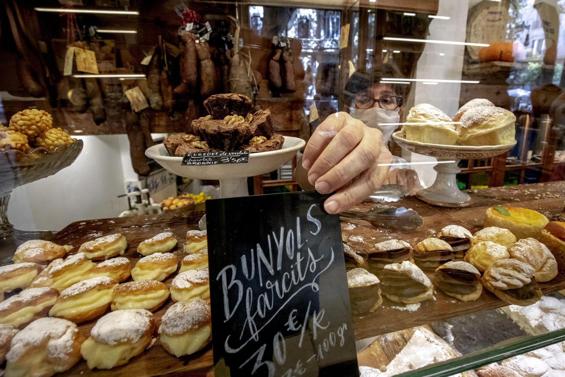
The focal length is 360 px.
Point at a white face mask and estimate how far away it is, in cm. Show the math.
Location: (377, 119)
Endpoints: (352, 110), (397, 126)
Apparent span = sqrt((397 - 352)^2 + (126 - 110)^2) = 48 px
Physical span ≈ 11.9 cm
Distance from the camera = focal length * physical span / apparent span = 360 * 11.9 / 48 = 89.2 cm
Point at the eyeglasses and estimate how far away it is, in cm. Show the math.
Location: (380, 101)
Endpoints: (354, 101), (401, 102)
Apparent span = sqrt((401 - 354)^2 + (102 - 101)^2) = 47 px
Physical span ≈ 11.8 cm
Distance from the camera = focal length * physical span / apparent span = 360 * 11.8 / 47 = 90.4 cm
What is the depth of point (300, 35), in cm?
86.2
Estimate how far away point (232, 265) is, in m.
0.571
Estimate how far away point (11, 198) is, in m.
0.689
